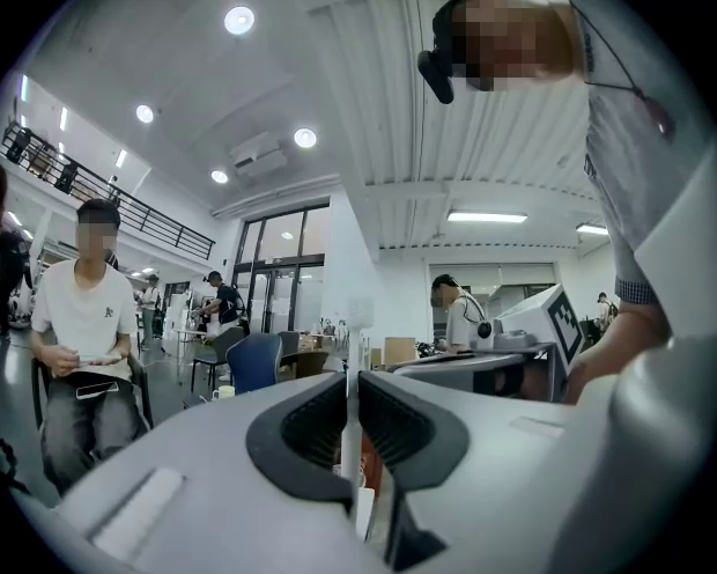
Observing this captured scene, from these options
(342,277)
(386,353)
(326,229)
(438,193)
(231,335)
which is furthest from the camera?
(326,229)

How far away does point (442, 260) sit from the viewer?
12.278 feet

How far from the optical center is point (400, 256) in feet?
12.907

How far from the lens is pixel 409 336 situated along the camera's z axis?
11.493 feet

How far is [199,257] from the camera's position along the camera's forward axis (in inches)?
181.23

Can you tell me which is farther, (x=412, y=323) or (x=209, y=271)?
(x=209, y=271)

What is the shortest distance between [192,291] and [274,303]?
10.304ft

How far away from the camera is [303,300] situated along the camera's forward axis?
4.500m

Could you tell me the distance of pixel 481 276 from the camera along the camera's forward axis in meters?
3.644

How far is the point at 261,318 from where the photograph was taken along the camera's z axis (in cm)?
456.1

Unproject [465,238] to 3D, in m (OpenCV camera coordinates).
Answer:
(2.303, -1.028, 3.370)

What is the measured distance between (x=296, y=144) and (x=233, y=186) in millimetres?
2914

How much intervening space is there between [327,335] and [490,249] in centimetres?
418.4

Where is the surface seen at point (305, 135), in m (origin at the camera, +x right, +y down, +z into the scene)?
(-1.179, -3.493, 3.165)

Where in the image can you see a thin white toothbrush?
(354, 355)

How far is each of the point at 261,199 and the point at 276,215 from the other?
741mm

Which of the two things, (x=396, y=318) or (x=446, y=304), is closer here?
(x=446, y=304)

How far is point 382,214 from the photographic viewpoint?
8.830 feet
